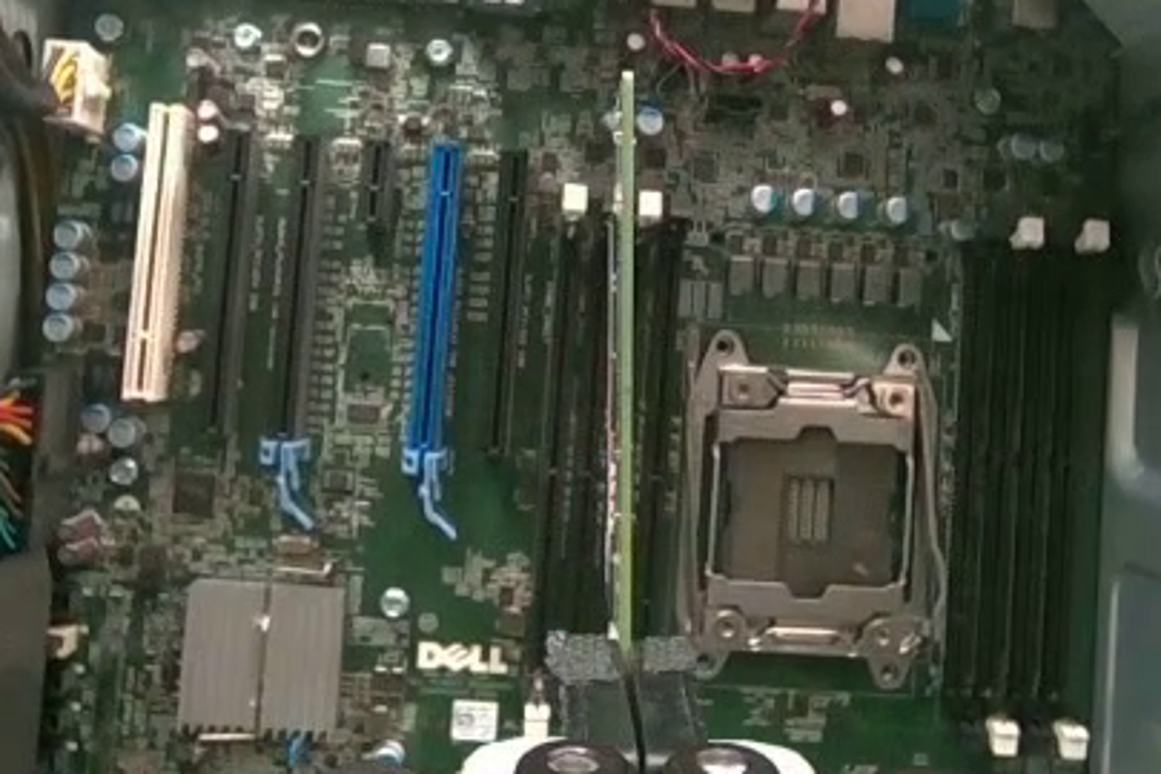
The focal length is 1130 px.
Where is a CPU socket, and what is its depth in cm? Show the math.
Pixel: (809, 526)
Edges: (803, 655), (821, 374)
Size in pixels = √((821 − 803)² + (655 − 374)²) = 282 px
Real size ≈ 8.3 cm
Depth = focal length × real size ÷ size in pixels = 1130 × 8.3 ÷ 282 = 33.3 cm
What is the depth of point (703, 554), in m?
0.337
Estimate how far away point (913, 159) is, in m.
0.351
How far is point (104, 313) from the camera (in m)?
0.337
